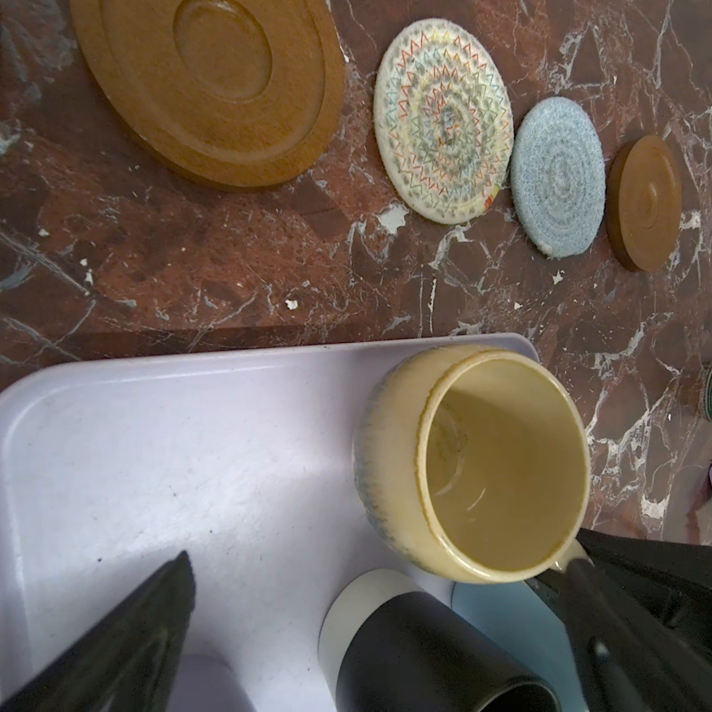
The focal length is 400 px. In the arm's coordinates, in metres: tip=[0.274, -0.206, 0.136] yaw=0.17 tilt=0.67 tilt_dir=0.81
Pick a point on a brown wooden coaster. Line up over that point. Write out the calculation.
Brown wooden coaster: at (218, 75)
Spot straight below the gripper: (243, 446)
Gap right in the image ~ -0.007 m
Gap up in the image ~ 0.158 m
Image right, in the arm's axes = (cos(yaw), sin(yaw)) = (cos(0.17), sin(0.17)) = (0.986, 0.169)
Image up, in the arm's axes = (-sin(yaw), cos(yaw)) = (-0.169, 0.986)
Move = gap right * image right + gap up * image up = -0.007 * (0.986, 0.169) + 0.158 * (-0.169, 0.986) = (-0.034, 0.155) m
New position = tip + move = (0.274, -0.206) + (-0.034, 0.155) = (0.240, -0.051) m
Distance to move = sqrt((-0.034)**2 + 0.155**2) = 0.159 m
Lined up already (within 0.02 m)? 0.159 >= 0.02, so no
